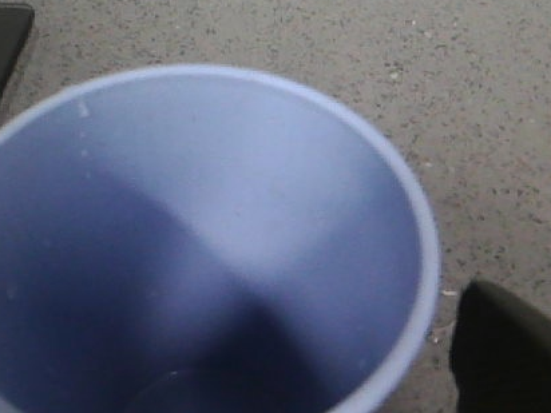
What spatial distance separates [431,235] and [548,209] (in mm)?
179

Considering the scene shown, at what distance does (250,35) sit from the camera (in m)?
0.33

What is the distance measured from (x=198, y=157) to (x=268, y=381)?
72mm

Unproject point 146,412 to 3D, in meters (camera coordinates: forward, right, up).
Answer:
(0.187, -0.036, -0.057)

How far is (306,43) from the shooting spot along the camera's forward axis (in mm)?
329

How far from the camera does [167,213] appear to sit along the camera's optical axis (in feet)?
0.49

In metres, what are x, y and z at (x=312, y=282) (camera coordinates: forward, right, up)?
(0.147, 0.008, -0.017)

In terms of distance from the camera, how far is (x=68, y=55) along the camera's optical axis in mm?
313

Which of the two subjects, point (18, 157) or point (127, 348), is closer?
point (18, 157)

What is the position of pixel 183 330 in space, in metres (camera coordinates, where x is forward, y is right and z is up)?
(0.179, -0.025, -0.033)

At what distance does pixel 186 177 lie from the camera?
14.4 cm

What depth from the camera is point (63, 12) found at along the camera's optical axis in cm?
33.6

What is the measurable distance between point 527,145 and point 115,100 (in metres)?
0.21

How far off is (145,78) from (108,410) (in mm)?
95

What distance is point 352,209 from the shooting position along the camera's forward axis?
127mm

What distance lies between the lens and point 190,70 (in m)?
0.13

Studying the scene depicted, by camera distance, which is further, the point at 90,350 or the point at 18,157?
the point at 90,350

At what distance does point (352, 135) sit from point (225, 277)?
5.8 centimetres

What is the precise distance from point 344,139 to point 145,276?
0.06 m

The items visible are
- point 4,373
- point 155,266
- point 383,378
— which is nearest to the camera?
point 383,378

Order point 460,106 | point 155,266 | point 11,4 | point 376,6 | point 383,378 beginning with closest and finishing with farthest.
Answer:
point 383,378 → point 155,266 → point 460,106 → point 11,4 → point 376,6

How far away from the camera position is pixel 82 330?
0.487ft

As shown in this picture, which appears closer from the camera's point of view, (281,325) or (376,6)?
(281,325)
